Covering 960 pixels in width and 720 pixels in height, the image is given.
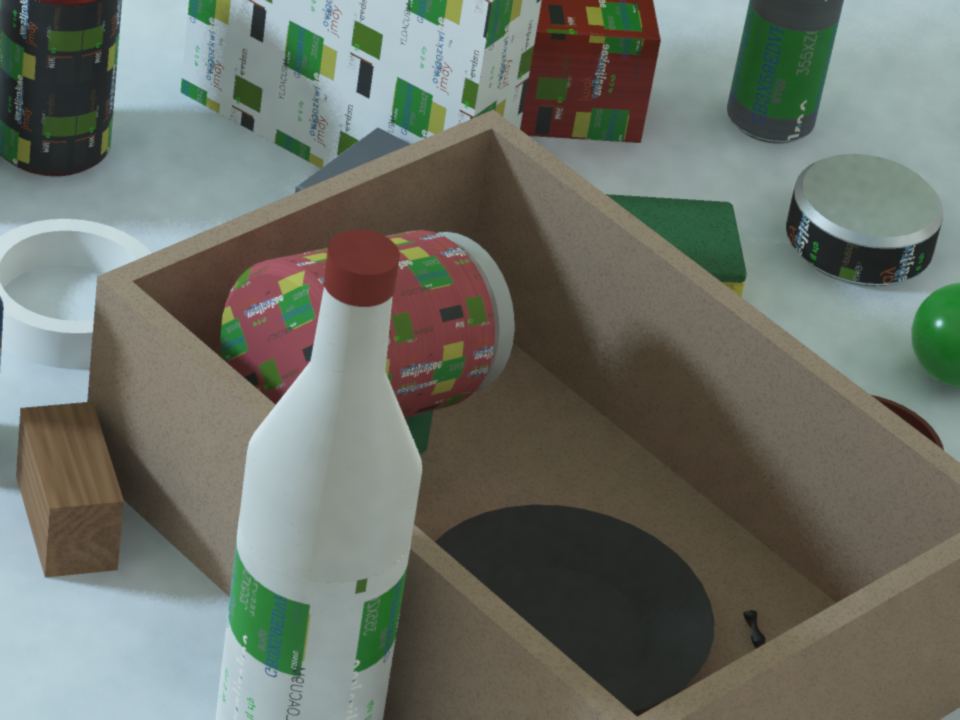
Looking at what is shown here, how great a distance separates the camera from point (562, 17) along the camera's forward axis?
203.5 cm

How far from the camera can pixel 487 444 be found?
1.849 m

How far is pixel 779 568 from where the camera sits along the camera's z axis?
180.4 cm

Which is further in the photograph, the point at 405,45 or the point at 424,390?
the point at 405,45

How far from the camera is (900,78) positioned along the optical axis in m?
2.166

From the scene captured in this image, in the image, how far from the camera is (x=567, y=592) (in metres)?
1.764

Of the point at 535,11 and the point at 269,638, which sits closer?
the point at 269,638

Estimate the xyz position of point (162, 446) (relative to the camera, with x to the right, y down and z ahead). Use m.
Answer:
(-0.154, 0.042, 1.737)

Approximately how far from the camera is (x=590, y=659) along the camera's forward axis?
1.730 metres

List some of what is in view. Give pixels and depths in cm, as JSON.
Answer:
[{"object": "can", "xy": [864, 219], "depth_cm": 198.9}, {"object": "plate", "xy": [594, 594], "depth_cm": 176.6}]

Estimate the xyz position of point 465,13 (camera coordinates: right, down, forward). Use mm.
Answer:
(-8, -184, 1897)

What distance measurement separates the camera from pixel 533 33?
1943 mm

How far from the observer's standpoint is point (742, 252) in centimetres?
195.8

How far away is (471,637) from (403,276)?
0.209m

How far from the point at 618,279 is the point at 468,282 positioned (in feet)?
0.374

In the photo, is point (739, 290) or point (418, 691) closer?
point (418, 691)

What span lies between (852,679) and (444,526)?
0.251 metres

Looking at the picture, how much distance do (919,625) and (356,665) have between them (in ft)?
0.892
